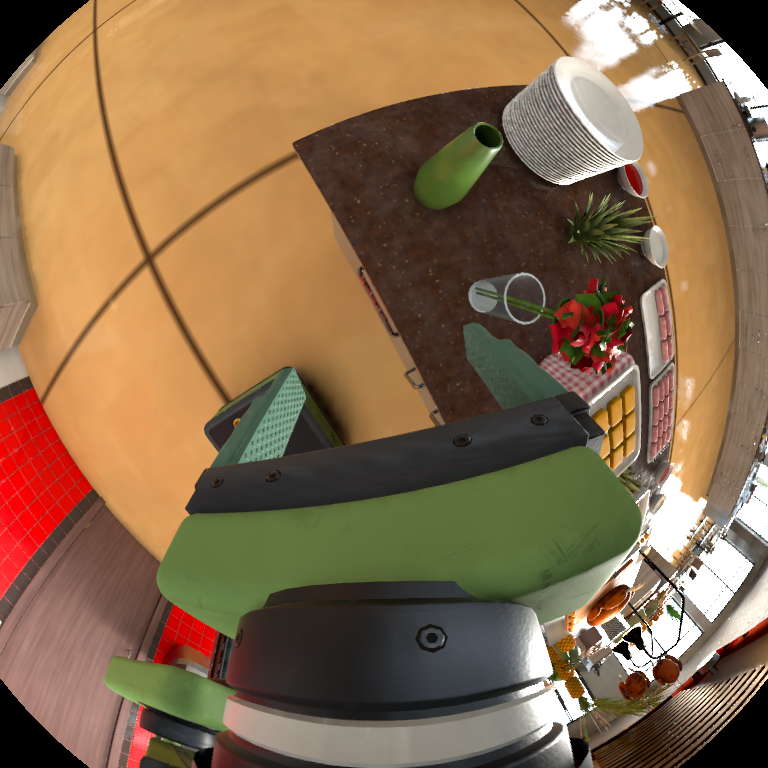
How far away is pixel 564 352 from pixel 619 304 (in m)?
0.096

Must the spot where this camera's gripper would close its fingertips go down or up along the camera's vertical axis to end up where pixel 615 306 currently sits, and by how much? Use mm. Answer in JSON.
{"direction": "up", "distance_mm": 75}

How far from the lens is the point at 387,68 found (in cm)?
91.4

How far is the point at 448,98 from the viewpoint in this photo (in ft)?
1.243

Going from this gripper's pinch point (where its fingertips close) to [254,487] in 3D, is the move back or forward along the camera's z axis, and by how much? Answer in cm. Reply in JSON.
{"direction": "back", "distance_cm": 11.5}

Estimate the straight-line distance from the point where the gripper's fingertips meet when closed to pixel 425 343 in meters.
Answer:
0.354

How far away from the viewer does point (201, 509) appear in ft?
0.215

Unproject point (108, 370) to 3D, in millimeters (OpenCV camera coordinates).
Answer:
(-1628, -80, 1176)

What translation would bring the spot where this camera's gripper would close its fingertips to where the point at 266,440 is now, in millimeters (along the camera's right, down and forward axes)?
(-53, 40, -56)

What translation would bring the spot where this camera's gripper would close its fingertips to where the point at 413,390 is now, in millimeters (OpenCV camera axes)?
(151, 46, 1279)

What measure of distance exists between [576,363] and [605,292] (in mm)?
101

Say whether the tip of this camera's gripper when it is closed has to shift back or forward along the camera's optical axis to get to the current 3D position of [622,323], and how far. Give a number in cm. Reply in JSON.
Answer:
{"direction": "forward", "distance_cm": 6.8}

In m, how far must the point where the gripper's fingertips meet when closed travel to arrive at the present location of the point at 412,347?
0.347

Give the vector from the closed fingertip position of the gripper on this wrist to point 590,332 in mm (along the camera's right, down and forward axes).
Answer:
(239, -45, 88)

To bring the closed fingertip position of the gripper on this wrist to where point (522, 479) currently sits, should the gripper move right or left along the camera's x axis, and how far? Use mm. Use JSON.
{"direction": "right", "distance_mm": 30}

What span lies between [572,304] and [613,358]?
0.105 meters

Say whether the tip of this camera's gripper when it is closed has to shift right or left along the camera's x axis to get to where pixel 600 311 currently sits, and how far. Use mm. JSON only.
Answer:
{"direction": "right", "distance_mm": 252}

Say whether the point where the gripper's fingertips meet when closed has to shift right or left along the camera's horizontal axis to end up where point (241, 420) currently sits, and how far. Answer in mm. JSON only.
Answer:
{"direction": "left", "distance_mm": 69}

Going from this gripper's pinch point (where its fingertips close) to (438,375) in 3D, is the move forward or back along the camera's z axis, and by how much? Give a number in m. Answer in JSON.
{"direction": "forward", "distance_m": 0.361}

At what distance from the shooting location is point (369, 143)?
1.315 ft
